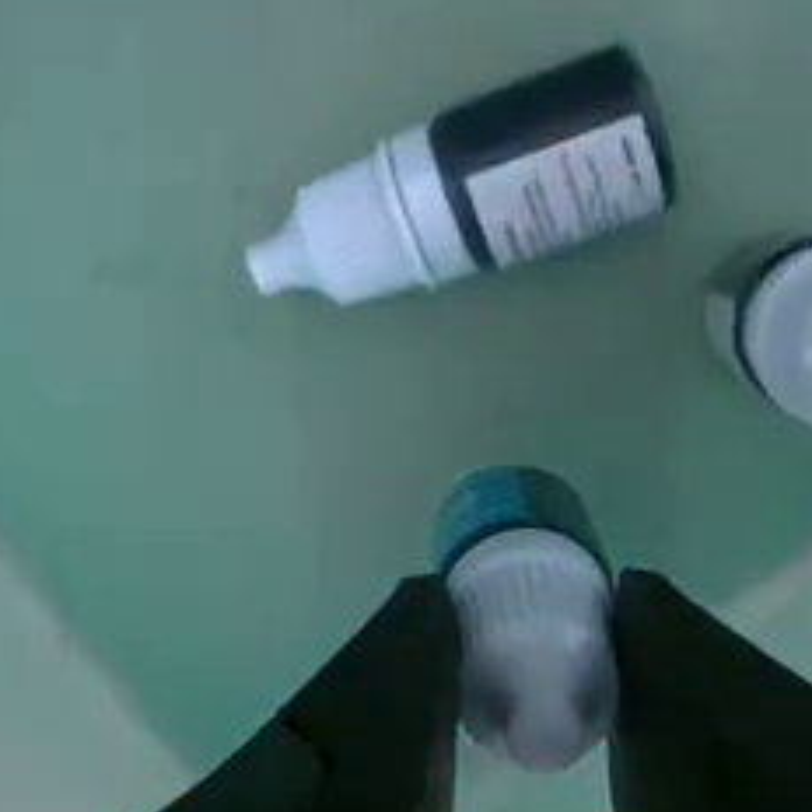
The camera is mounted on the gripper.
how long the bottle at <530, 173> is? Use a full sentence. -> The longest side of the bottle at <530, 173> is approximately 51 millimeters.
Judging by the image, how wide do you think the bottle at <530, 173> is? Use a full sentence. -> A gripper closing on the bottle at <530, 173> needs an opening of about 18 millimeters.
